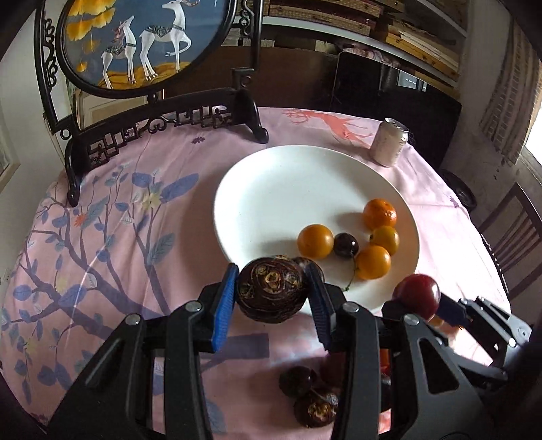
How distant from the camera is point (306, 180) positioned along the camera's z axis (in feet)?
0.981

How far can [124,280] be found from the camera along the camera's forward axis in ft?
0.583

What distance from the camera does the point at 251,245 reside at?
217mm

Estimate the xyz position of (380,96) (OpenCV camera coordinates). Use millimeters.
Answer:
(583, -634, 868)

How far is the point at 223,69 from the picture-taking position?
2.710ft

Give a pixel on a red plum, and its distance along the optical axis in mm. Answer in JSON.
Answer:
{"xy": [418, 294], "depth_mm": 102}

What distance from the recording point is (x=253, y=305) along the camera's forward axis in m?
0.100

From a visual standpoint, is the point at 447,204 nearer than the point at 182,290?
No

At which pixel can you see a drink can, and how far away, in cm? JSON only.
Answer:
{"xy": [390, 142], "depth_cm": 33.5}

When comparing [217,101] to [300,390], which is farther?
[217,101]

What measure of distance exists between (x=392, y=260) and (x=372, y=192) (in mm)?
114

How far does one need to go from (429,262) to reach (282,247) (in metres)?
0.214

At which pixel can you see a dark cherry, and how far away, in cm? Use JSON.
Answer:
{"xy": [346, 245], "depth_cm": 20.5}

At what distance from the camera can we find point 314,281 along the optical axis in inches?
4.03

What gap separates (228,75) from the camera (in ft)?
2.794

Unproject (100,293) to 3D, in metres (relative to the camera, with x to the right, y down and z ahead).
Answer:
(-0.190, 0.088, 0.161)

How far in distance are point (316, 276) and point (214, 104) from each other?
36.3 centimetres

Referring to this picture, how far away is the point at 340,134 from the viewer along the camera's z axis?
0.439m

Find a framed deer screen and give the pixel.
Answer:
[149, 44]

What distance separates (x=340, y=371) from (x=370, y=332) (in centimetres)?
9.8

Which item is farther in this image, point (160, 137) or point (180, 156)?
point (160, 137)

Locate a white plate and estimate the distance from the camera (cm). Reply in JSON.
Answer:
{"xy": [271, 190], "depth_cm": 27.8}

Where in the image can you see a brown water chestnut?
[271,293]
